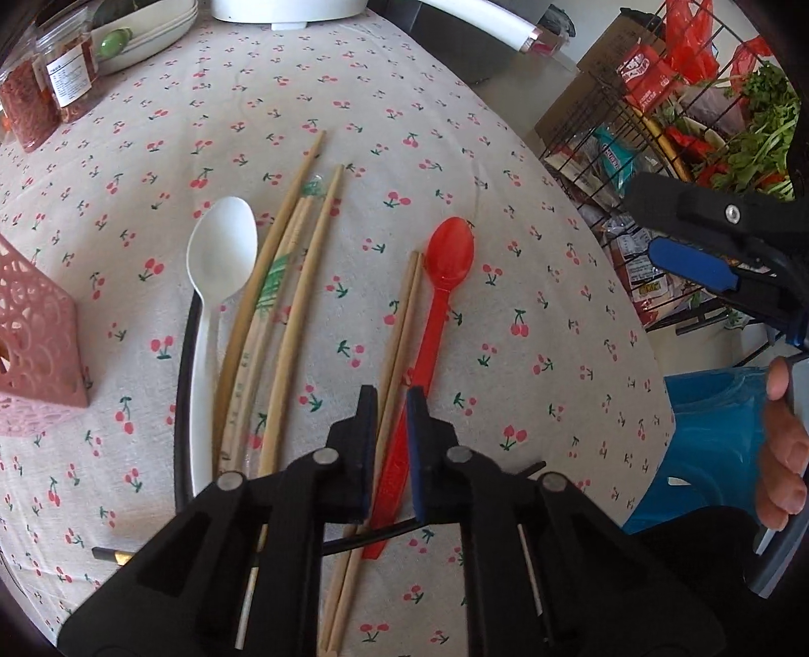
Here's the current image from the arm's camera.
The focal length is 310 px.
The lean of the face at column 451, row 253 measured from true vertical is 75 degrees.
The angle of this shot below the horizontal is 66 degrees.
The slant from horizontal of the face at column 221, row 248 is 28 degrees.
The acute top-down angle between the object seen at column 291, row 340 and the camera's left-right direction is 82 degrees.
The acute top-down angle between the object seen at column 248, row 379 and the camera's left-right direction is 81 degrees.
